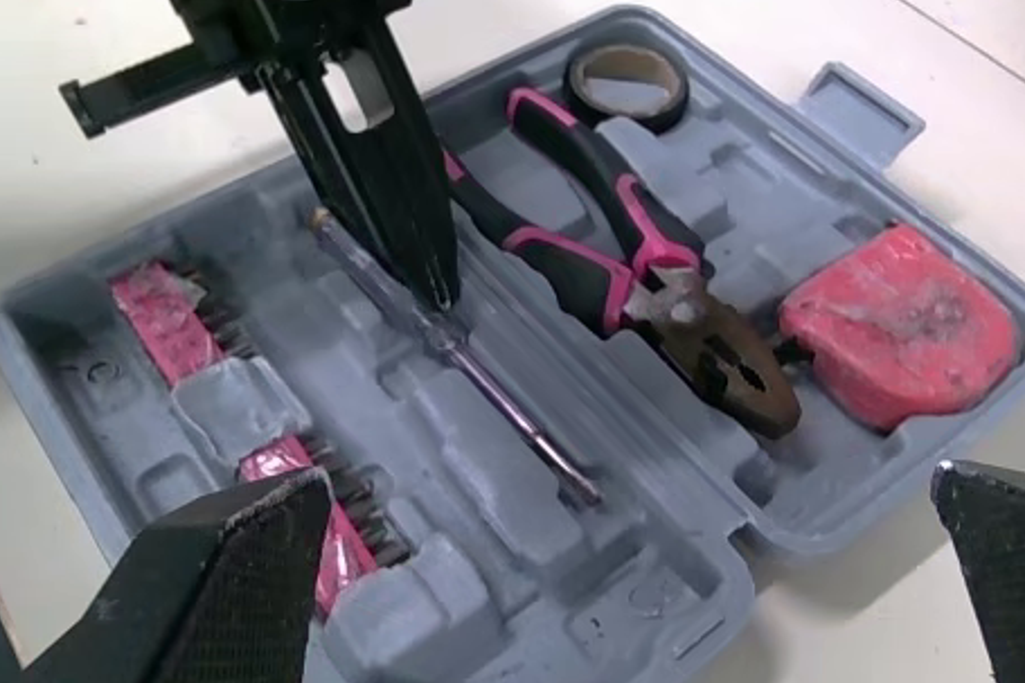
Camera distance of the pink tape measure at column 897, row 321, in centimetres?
About 24.7 cm.
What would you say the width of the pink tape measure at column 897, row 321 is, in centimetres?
About 5.7 cm.
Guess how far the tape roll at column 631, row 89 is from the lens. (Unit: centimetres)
About 31.6 cm.
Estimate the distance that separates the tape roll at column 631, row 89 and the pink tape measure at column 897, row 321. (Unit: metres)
About 0.134 m.
